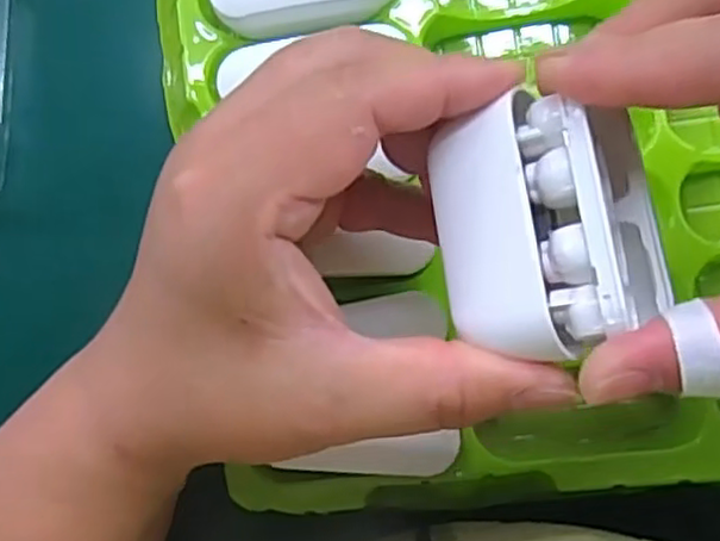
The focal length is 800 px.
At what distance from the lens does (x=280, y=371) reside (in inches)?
7.51

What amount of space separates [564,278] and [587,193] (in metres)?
0.02

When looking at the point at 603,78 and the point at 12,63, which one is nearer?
the point at 603,78

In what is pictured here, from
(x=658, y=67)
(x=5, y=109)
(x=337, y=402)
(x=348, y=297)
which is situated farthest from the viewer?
(x=5, y=109)

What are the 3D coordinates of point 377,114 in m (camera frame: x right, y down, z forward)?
(0.004, -0.036, 0.183)

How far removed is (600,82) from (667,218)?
109 mm

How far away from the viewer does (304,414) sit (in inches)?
7.57

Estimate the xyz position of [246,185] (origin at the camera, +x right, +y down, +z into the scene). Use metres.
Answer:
(-0.025, -0.019, 0.175)

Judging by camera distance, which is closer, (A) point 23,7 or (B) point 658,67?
(B) point 658,67

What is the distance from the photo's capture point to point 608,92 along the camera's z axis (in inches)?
6.83

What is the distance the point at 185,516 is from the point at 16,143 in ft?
0.54

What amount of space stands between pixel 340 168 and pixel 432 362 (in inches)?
1.99

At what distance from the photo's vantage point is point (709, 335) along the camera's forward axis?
0.17 metres

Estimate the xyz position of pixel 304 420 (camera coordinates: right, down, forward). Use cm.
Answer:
(-1.4, 3.6, 19.3)

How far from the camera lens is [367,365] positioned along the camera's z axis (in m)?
0.19

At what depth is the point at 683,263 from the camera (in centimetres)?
26.9

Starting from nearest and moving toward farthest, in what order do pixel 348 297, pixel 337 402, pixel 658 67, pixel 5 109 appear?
pixel 658 67
pixel 337 402
pixel 348 297
pixel 5 109

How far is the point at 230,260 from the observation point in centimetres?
18.0

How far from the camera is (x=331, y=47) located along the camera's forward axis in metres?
0.20

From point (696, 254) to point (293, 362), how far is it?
14.9cm

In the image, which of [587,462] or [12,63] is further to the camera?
[12,63]

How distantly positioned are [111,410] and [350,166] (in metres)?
0.09

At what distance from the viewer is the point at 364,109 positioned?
0.594 ft
